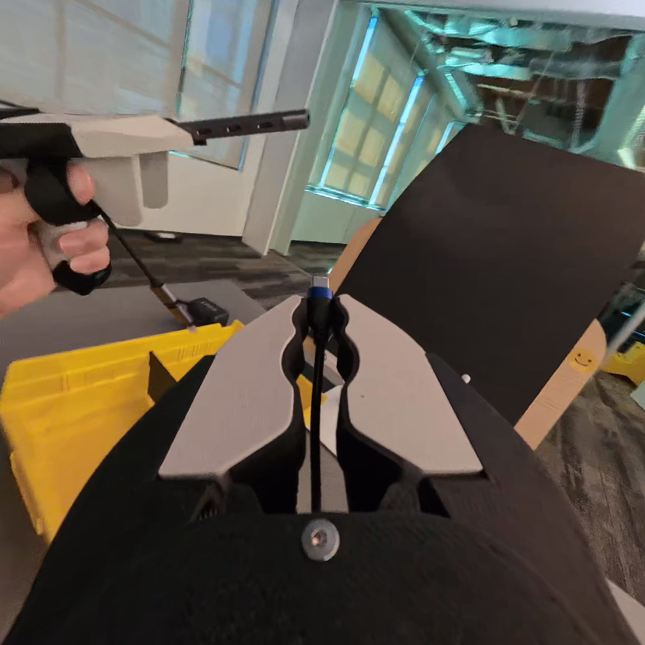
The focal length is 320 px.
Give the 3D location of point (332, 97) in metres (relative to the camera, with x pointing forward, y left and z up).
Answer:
(3.211, -0.101, 2.296)

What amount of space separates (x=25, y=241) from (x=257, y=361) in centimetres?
19.9

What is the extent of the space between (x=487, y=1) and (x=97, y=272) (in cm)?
318.6

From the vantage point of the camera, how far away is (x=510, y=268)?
400mm

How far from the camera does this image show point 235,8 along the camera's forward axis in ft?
8.429

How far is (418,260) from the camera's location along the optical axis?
0.444 meters

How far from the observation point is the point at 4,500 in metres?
0.309

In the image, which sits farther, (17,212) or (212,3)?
(212,3)

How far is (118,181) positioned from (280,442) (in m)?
0.190

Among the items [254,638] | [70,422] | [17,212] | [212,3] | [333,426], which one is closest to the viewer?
[254,638]

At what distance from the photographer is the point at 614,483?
201.9cm

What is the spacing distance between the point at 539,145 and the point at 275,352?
55.4 centimetres

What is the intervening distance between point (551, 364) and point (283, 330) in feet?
1.219

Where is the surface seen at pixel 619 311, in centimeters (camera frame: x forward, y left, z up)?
(447.8, -423.8, 15.9)

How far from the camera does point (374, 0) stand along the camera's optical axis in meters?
2.599

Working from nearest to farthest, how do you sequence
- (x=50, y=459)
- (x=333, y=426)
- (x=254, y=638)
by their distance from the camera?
(x=254, y=638) → (x=50, y=459) → (x=333, y=426)

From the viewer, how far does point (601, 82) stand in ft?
11.163

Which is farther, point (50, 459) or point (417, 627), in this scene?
point (50, 459)

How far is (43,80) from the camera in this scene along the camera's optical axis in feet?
6.562

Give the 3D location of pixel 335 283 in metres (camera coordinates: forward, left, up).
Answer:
(0.490, -0.020, 0.059)

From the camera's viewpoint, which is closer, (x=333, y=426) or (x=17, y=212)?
(x=17, y=212)

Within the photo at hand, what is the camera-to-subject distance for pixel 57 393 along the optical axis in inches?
14.31

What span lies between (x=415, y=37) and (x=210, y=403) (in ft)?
17.934
